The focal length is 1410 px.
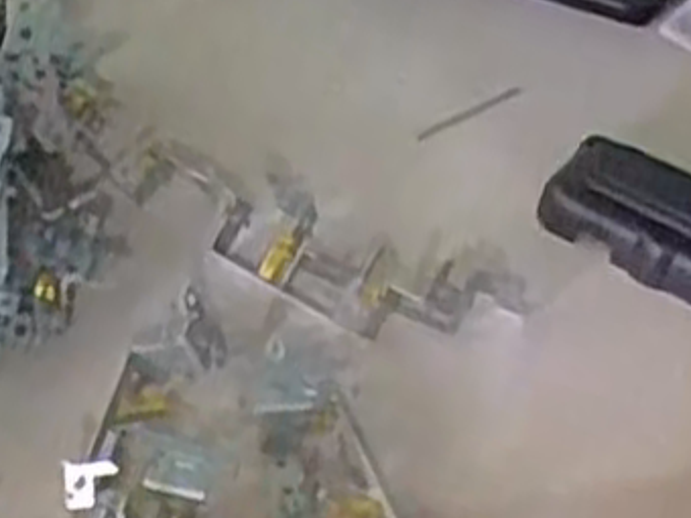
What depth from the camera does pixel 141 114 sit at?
1.944ft

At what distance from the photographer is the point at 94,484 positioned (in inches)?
16.52

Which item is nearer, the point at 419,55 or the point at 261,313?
the point at 261,313

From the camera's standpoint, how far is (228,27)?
0.652m

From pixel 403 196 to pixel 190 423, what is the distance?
0.489 feet

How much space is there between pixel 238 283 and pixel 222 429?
0.067 meters

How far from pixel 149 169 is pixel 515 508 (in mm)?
192

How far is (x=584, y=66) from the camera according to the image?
0.656 metres

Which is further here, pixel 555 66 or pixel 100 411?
pixel 555 66

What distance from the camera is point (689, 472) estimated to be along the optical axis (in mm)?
467

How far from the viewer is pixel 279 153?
0.582 meters

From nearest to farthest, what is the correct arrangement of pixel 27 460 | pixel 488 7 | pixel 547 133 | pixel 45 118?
pixel 27 460
pixel 45 118
pixel 547 133
pixel 488 7

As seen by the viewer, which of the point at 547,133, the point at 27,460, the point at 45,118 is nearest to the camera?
the point at 27,460

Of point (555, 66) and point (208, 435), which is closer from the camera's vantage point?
point (208, 435)

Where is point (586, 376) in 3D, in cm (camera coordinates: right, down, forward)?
(8.5, 4.2, 49.7)

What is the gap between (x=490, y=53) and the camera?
66.4cm

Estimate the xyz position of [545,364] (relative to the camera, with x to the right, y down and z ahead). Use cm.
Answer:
(7.2, 3.8, 50.3)

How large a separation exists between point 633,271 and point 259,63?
0.198 meters

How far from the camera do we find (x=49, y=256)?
49.6cm

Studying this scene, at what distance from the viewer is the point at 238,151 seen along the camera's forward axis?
0.579m

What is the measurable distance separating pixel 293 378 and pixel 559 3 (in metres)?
0.312

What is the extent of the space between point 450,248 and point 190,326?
0.123 m

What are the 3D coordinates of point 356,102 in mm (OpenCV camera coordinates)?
(5, -69, 627)
